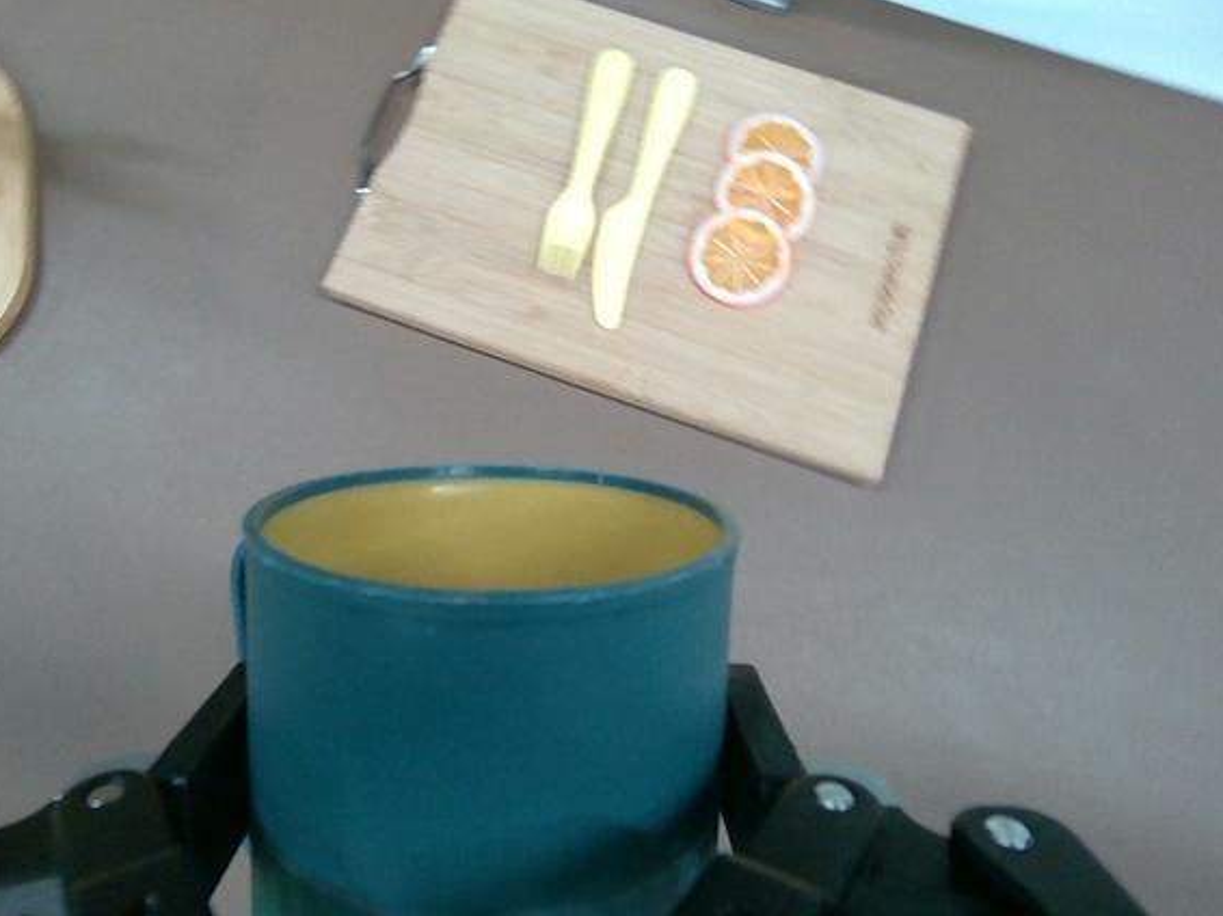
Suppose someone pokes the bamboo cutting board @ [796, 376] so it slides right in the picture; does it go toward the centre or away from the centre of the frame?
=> Away from the centre
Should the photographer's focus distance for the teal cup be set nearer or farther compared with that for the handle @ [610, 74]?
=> Nearer
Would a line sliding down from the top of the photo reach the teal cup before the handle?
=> No
